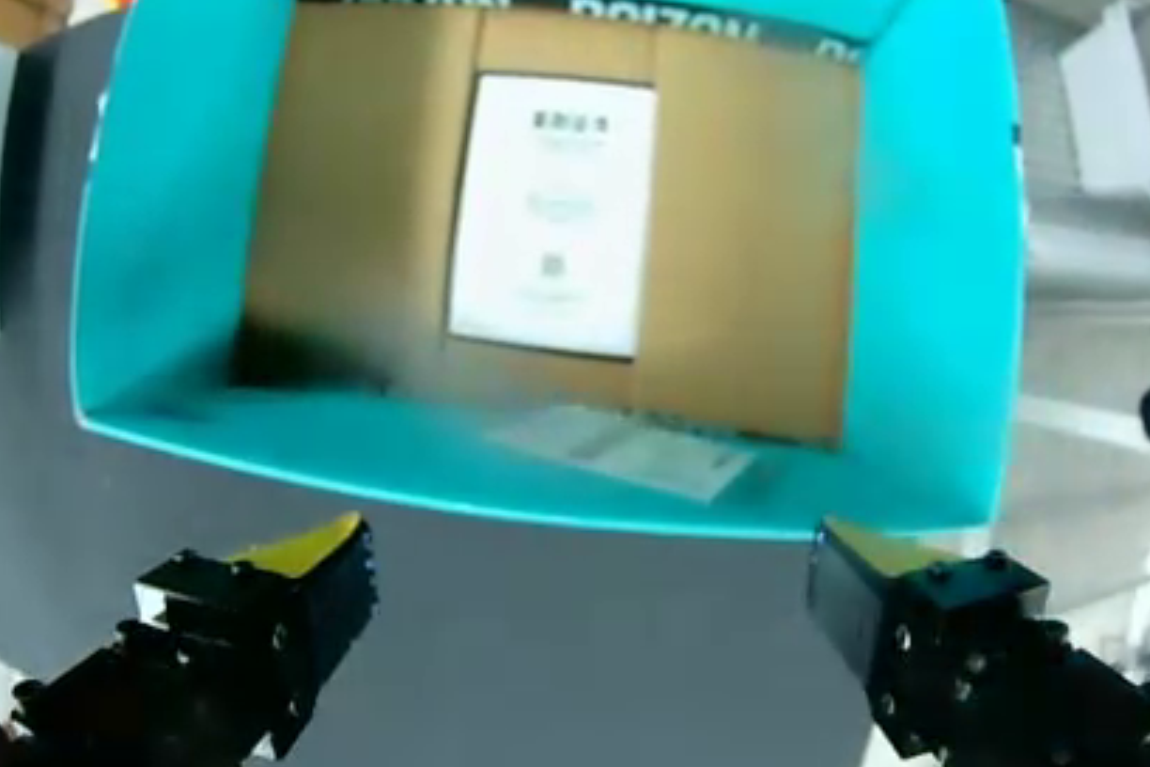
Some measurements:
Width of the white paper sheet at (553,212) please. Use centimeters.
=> 11.2 centimeters
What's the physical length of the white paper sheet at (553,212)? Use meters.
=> 0.164 meters
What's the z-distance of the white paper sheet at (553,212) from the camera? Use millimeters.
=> 343 millimeters
